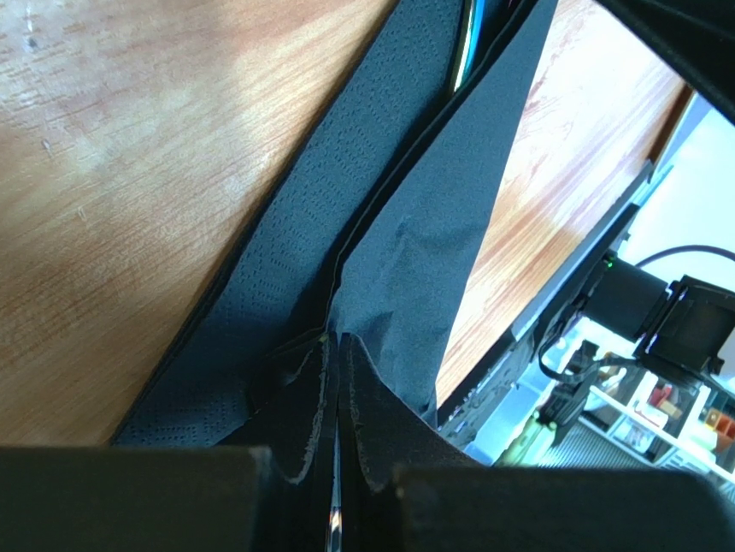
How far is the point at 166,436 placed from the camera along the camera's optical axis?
11.1 centimetres

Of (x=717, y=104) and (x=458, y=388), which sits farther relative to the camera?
(x=458, y=388)

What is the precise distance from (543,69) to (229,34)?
0.132 metres

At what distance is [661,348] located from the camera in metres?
0.469

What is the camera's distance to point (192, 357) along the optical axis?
104 millimetres

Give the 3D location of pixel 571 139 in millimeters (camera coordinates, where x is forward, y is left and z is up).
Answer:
(254, -91, 62)

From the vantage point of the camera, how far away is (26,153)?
0.061 metres

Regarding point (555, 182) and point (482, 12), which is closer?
point (482, 12)

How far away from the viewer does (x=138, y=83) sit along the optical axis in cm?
6.8

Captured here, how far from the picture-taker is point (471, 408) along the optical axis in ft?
1.356

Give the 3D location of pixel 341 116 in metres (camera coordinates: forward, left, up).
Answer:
(0.104, 0.005, 0.030)

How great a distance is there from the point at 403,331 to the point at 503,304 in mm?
159

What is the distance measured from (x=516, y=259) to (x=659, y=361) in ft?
0.863

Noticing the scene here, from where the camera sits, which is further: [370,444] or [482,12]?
[482,12]

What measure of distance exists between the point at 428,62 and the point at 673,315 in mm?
440

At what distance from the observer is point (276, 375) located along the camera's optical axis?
129mm

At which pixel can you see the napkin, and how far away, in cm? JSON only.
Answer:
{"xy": [427, 219], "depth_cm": 15.2}

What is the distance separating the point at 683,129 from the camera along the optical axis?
1.882 feet
